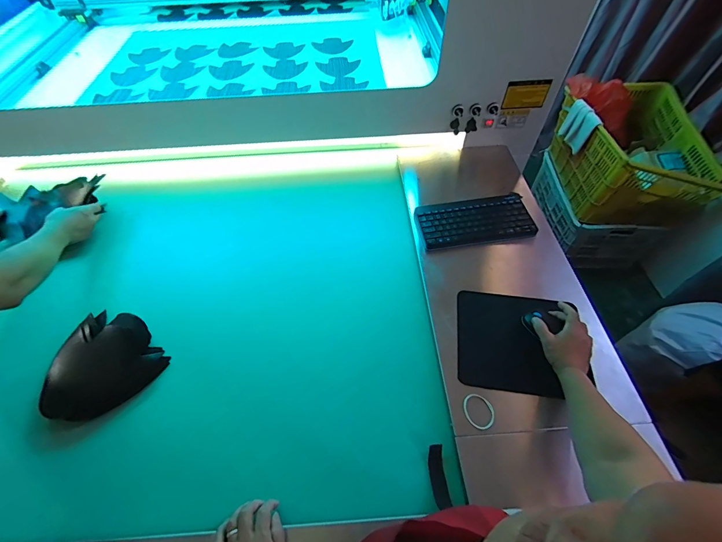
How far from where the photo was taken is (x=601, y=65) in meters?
1.89

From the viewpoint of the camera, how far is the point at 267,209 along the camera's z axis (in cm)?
99.2

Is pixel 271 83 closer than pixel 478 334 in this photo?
No

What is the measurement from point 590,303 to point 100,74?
2.08 m

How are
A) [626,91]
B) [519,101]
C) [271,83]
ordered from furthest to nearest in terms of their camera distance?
1. [626,91]
2. [271,83]
3. [519,101]

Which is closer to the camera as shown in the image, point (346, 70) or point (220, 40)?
point (346, 70)

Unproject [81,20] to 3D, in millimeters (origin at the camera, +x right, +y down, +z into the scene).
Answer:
(-1495, -1340, 1805)

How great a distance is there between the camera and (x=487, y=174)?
1.08 m

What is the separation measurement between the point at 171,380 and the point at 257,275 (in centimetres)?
32.9

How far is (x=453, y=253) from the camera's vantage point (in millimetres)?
818

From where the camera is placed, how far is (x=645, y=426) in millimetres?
605

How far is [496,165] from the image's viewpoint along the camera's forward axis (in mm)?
1072

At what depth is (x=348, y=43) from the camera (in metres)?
1.63

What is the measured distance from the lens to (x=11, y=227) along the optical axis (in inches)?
35.51

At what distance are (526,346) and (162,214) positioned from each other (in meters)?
0.97

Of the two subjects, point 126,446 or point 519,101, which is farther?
point 519,101

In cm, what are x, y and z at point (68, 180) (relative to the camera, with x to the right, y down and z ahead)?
(-88.1, -27.3, 101.5)

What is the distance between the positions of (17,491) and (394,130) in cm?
126.1

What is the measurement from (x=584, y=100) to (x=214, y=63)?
173.0 cm

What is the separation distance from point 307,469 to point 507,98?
1.11 meters

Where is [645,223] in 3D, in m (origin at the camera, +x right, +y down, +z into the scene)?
(1.370, -0.230, 1.623)

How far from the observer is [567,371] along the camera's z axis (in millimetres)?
606

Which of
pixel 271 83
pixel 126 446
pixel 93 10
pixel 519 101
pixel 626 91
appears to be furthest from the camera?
pixel 93 10
